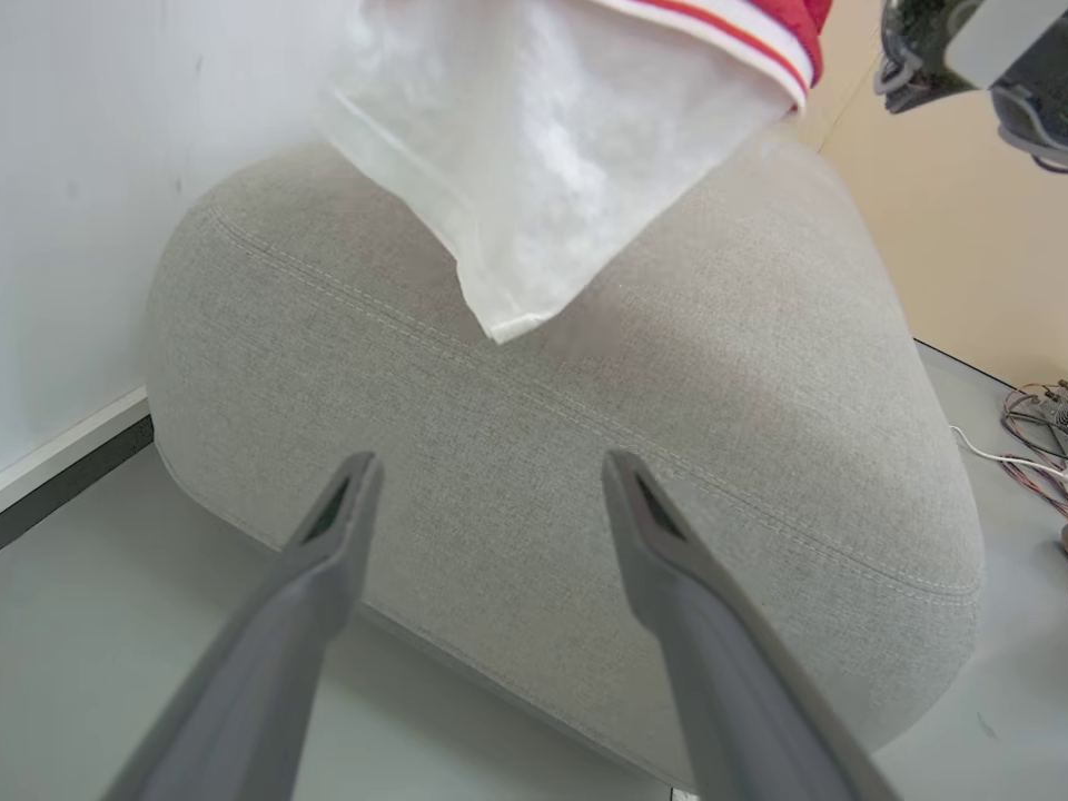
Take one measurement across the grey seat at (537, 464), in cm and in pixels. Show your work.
Physical span ≈ 52.9 cm
Opposite edges: (175, 476), (954, 451)
Span in the image = √((954 − 175)² + (476 − 451)²) = 779 px
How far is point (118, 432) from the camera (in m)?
0.515
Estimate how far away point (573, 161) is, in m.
0.177
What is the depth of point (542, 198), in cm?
18.1
